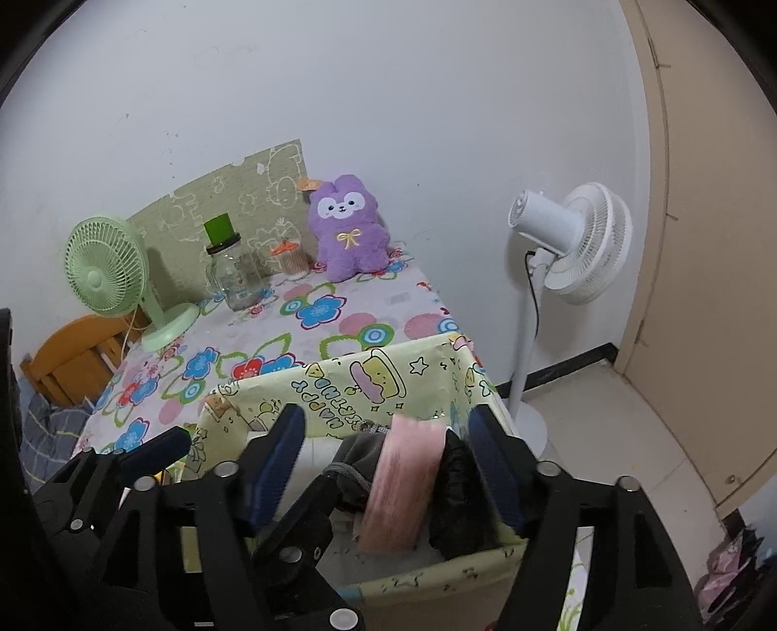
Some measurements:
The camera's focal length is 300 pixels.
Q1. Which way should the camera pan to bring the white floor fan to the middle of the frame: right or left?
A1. right

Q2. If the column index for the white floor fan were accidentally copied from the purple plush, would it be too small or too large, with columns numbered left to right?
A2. too small

